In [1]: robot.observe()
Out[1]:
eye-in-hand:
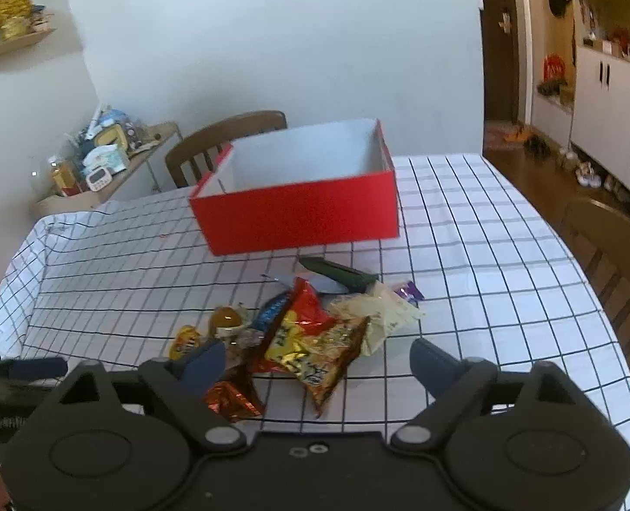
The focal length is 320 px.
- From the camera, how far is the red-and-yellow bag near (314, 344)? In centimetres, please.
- Approx. 26.1 cm
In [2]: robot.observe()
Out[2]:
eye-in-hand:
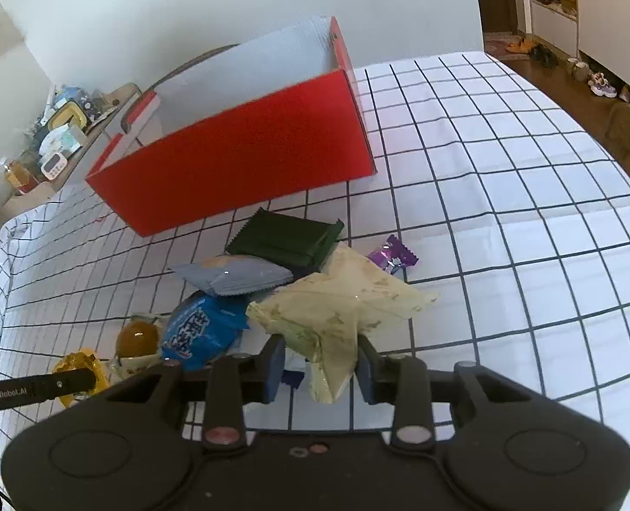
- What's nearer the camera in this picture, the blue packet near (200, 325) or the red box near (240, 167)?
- The blue packet
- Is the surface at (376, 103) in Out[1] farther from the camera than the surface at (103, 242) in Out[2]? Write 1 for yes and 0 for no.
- 1
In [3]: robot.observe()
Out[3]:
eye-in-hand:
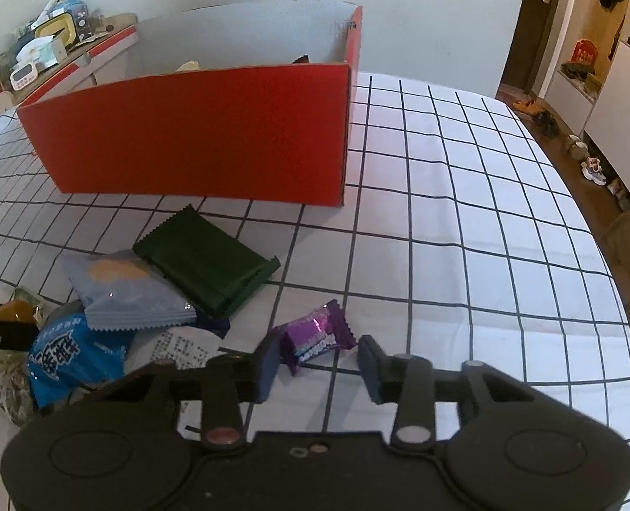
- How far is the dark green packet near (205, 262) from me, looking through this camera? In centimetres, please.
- Approx. 18.7 cm
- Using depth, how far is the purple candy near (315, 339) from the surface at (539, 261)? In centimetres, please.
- Approx. 17.8 cm
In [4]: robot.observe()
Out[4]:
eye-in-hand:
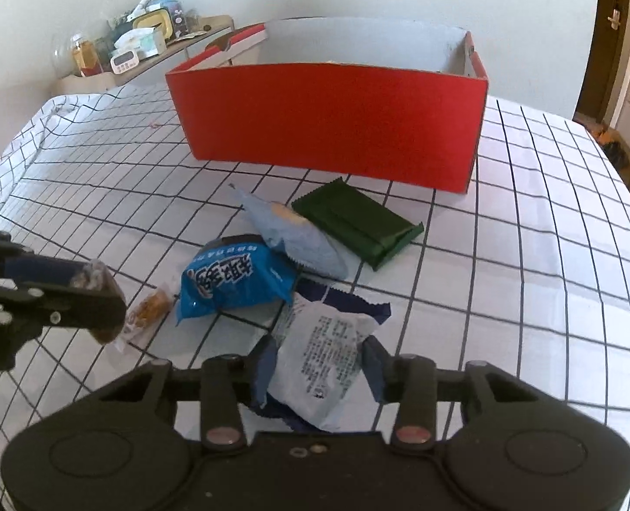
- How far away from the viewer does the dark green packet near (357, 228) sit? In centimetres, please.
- Approx. 22.4 cm
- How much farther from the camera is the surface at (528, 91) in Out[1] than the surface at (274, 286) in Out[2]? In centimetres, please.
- 196.3 cm
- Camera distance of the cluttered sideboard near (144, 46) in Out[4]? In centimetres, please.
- Approx. 69.9 cm
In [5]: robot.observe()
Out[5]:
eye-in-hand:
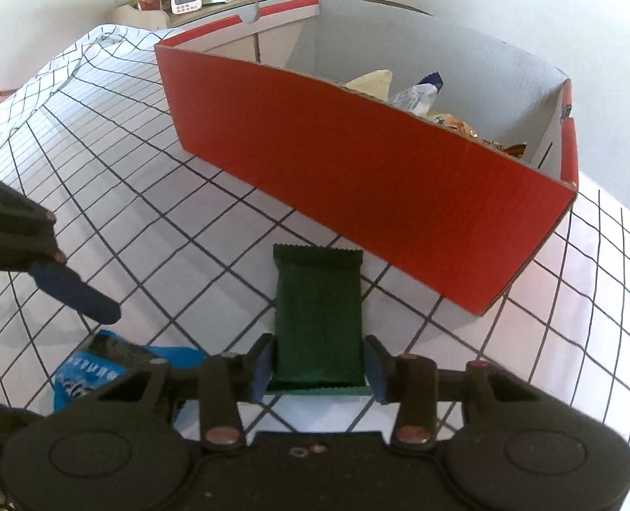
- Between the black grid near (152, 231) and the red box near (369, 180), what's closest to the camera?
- The red box
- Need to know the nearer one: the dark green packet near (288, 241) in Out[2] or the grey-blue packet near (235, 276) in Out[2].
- The grey-blue packet
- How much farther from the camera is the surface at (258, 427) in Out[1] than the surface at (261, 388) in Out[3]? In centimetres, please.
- 18.1 cm
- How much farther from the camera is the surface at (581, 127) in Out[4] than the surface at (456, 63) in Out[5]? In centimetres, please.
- 8.4 cm
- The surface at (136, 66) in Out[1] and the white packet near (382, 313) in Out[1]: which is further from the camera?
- The surface at (136, 66) in Out[1]
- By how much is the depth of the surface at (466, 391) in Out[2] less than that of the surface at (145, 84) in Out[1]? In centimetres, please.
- 103.2 cm
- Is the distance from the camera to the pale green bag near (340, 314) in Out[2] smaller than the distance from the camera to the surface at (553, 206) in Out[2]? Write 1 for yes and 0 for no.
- 1
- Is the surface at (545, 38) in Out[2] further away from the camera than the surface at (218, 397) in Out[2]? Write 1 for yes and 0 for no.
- 1
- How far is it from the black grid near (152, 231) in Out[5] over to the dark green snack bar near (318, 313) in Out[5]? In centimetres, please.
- Approx. 14.4 cm
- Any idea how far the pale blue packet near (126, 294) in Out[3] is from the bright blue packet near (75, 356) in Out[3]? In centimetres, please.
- Approx. 4.3 cm
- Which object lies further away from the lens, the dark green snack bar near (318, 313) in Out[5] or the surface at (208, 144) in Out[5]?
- The surface at (208, 144) in Out[5]
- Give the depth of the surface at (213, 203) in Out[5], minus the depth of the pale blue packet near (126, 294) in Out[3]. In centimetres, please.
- 9.2 cm
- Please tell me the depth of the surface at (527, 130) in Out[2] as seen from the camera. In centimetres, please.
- Approx. 25.9 cm
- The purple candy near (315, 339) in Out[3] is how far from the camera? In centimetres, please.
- Approx. 16.2 cm
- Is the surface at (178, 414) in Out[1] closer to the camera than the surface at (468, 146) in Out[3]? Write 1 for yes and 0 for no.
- 1
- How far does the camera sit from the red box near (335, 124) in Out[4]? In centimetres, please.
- Approx. 24.3 cm
